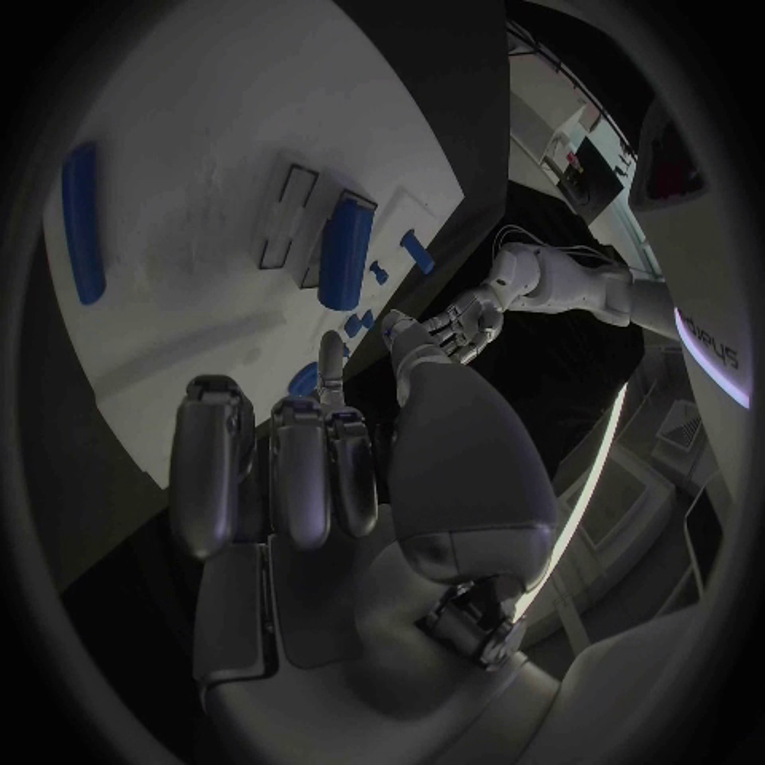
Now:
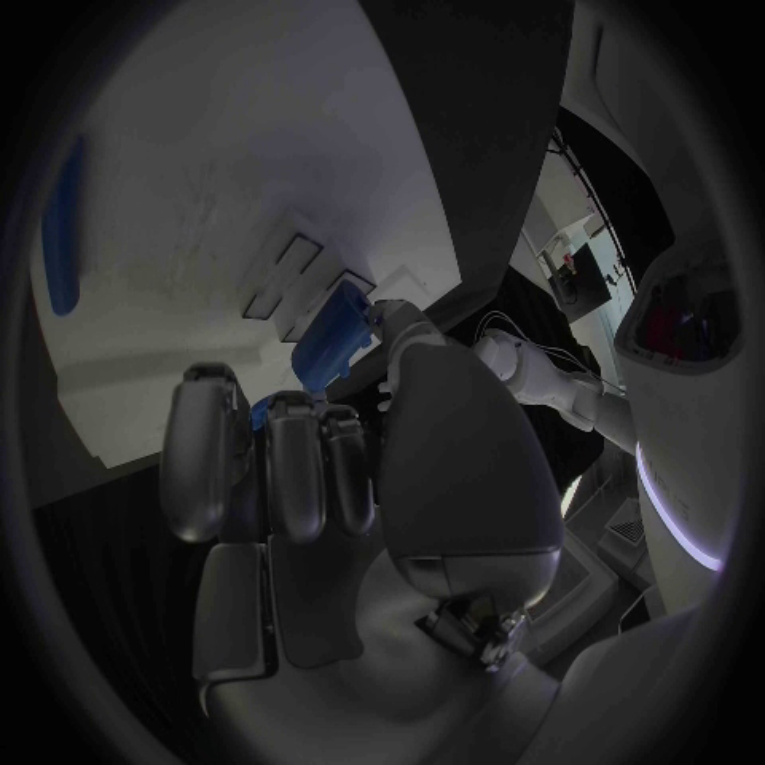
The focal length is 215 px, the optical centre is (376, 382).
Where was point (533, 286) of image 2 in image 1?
[542, 195]
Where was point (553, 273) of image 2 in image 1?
[560, 177]
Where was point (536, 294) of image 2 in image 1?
[547, 202]
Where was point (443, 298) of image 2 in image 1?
[451, 220]
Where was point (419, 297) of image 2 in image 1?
[423, 217]
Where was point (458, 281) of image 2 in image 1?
[461, 197]
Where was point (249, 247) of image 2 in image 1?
[253, 198]
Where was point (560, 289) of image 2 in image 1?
[570, 192]
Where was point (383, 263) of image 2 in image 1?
[380, 188]
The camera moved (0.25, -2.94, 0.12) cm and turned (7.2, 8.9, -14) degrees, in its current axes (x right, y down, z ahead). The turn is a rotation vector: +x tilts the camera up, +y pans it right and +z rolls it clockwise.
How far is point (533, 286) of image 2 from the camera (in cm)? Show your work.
Match in image 1: (542, 195)
Lens distortion: too large to triangulate
Depth ~ 112.9 cm
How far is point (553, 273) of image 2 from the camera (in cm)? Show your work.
Match in image 1: (560, 177)
Lens distortion: too large to triangulate
Depth ~ 111.6 cm
